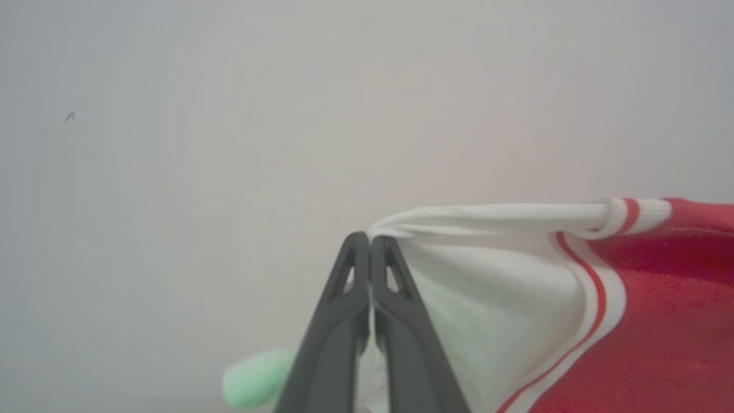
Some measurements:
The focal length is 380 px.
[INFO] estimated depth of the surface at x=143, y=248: 0.277 metres.
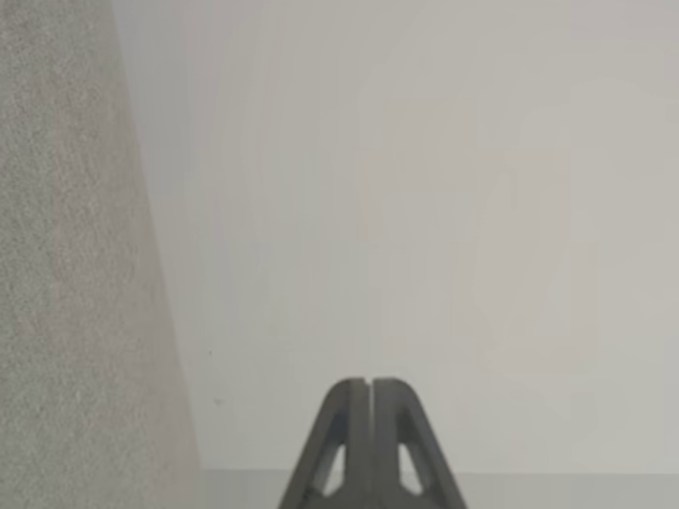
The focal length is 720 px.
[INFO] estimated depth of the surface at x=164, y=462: 0.409 metres.
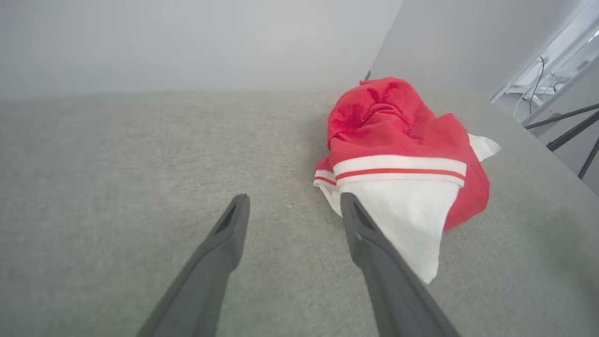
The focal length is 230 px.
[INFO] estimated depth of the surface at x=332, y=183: 0.217 metres.
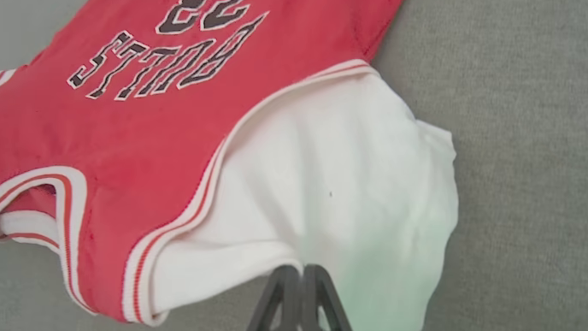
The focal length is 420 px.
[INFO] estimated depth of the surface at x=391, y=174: 0.183 metres.
